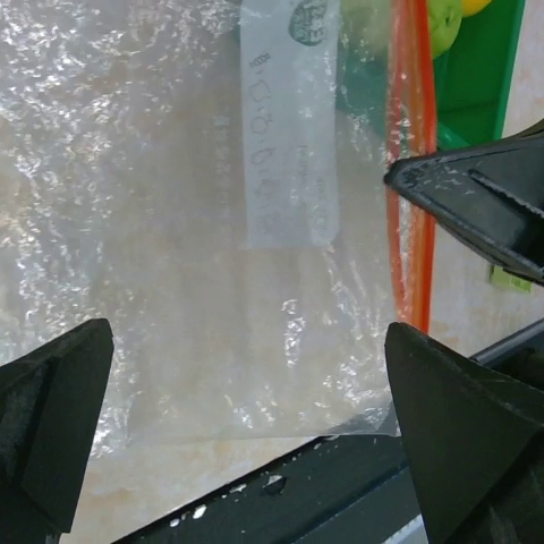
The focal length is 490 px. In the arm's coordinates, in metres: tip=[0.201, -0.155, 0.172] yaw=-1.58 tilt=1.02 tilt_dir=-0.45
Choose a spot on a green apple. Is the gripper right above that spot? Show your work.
Green apple: at (445, 28)
Where the gripper would land: (89, 308)
Gap right in the image ≈ 0.236 m
Gap up in the image ≈ 0.200 m
Image right, in the arm's axes = (cos(yaw), sin(yaw)) = (cos(-1.58), sin(-1.58)) = (-0.009, -1.000)
Image up, in the arm's axes = (-sin(yaw), cos(yaw)) = (1.000, -0.009)
Move = gap right · image right + gap up · image up = 0.236 · (-0.009, -1.000) + 0.200 · (1.000, -0.009) = (0.198, -0.238) m
Target = tip + move = (0.201, -0.155) + (0.198, -0.238) = (0.399, -0.393) m
Length of the move = √(0.198² + (-0.238)²) = 0.310 m
Lined up (within 0.02 m)? 0.310 ≥ 0.02, so no
